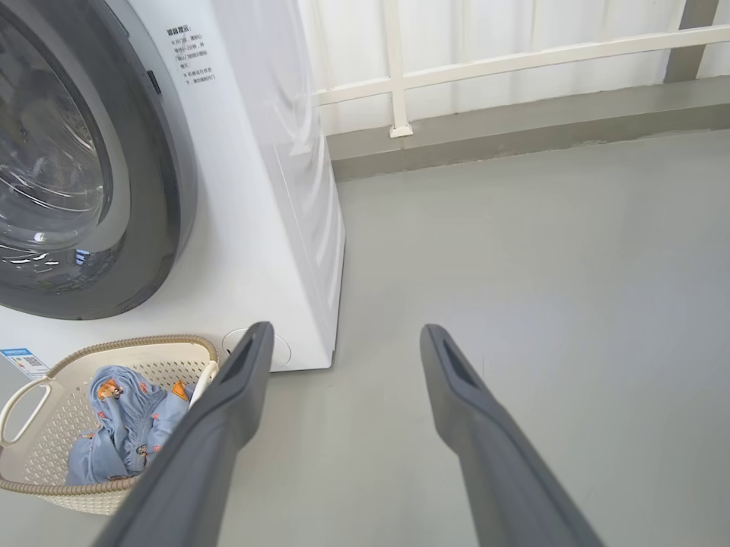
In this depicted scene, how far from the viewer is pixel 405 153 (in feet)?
3.62

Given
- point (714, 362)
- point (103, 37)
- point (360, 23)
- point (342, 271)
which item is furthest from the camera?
point (360, 23)

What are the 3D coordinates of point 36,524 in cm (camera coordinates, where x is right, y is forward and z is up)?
(-45.7, 47.0, -35.2)

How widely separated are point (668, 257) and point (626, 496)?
0.46 metres

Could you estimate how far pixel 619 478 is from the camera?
434mm

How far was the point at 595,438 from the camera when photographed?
471 mm

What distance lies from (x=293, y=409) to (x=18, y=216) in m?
0.46

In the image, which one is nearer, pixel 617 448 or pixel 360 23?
pixel 617 448

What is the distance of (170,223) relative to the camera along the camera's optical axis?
14.30 inches

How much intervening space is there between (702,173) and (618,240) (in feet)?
1.14

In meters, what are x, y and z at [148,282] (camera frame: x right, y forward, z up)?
(-0.252, 0.418, -0.011)

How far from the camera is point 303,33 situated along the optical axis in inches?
24.33

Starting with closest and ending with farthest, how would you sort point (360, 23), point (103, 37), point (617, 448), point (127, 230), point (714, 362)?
1. point (103, 37)
2. point (127, 230)
3. point (617, 448)
4. point (714, 362)
5. point (360, 23)

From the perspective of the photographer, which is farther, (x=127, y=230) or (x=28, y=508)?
(x=28, y=508)

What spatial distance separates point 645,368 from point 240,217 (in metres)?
0.57

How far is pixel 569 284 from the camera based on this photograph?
2.225 feet

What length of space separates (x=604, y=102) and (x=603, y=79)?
111 millimetres

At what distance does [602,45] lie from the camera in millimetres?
1008

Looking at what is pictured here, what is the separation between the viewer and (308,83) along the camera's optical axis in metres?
0.63

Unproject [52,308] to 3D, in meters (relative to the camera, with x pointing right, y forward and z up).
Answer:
(-0.413, 0.459, -0.046)

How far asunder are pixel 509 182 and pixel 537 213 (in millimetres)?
160

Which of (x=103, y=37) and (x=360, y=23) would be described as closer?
(x=103, y=37)

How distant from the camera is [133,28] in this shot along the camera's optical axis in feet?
0.96
